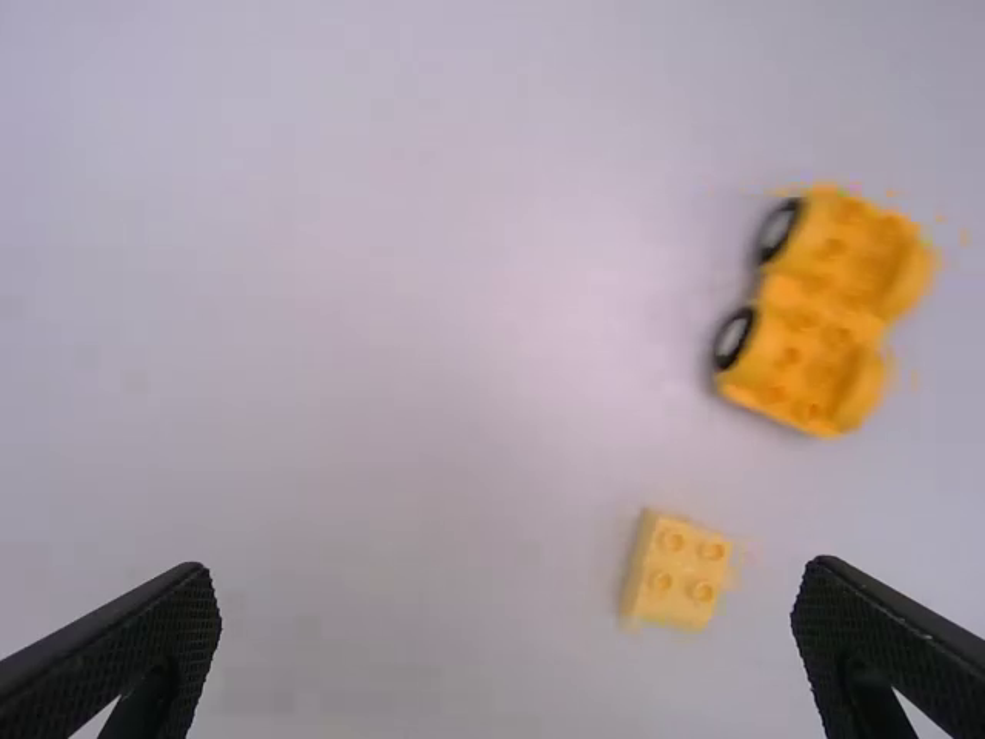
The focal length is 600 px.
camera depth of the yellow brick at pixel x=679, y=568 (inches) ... 9
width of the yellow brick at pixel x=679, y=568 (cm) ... 4
